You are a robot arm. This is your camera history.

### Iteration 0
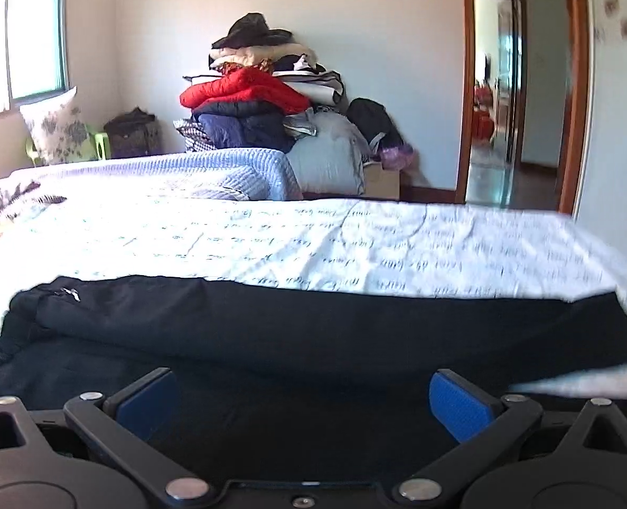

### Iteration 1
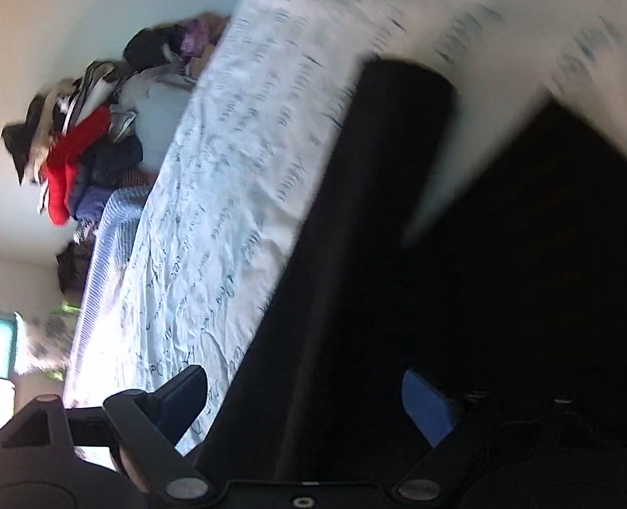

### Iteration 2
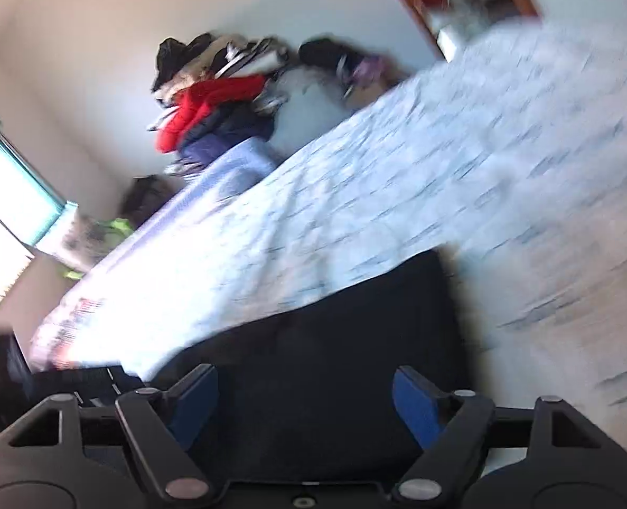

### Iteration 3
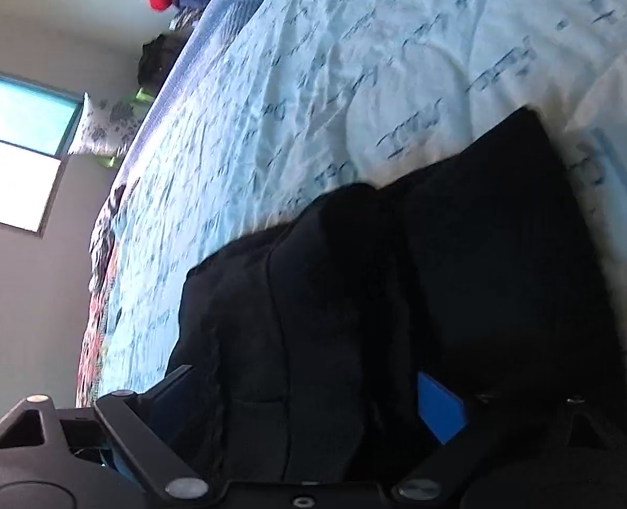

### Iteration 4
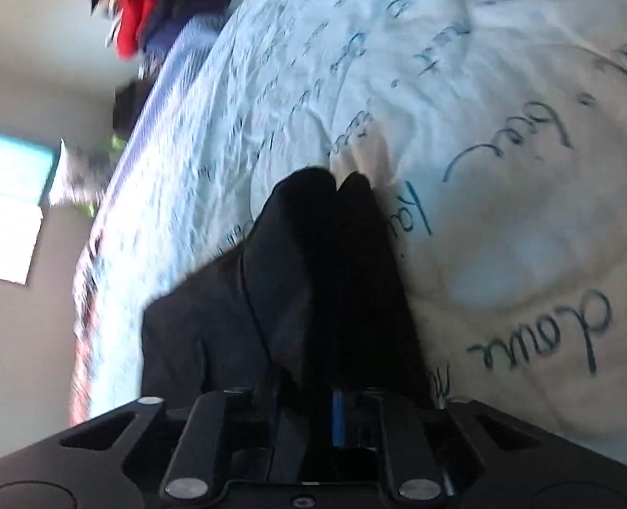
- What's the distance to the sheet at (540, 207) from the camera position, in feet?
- 0.4 feet.
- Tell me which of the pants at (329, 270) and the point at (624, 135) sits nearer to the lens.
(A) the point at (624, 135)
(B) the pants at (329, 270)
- A
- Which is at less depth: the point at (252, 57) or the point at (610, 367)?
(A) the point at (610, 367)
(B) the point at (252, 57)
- A
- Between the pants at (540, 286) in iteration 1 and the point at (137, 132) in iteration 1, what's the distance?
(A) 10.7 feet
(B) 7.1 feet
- B
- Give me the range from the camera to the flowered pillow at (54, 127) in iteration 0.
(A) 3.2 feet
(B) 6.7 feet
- B
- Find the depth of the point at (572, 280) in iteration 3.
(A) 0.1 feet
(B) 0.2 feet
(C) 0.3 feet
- C
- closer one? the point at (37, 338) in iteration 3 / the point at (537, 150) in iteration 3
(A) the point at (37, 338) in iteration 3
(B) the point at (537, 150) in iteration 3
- B
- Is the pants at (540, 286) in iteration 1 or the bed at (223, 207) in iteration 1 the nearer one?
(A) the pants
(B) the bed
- A
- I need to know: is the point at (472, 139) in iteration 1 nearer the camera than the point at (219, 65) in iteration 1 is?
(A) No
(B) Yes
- B
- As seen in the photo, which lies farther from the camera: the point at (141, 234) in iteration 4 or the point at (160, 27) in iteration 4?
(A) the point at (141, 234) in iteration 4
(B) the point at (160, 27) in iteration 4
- B
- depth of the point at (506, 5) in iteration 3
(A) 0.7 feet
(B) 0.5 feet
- B
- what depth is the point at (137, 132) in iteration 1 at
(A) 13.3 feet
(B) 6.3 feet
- B
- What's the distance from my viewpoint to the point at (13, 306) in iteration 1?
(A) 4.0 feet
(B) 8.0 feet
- B
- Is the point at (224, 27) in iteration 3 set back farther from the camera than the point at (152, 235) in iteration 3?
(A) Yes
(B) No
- A
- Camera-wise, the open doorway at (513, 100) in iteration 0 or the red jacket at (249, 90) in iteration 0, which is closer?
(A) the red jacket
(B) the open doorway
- A
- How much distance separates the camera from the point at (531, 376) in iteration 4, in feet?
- 0.3 feet.
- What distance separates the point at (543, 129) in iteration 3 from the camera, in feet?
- 0.4 feet.
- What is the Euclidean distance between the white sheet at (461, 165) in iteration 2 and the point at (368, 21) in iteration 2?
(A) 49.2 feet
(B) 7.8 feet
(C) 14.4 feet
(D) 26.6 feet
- B
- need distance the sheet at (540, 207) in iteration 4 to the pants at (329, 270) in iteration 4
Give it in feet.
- 0.3 feet.
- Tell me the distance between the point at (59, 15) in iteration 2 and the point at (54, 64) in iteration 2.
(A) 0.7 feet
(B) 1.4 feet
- B
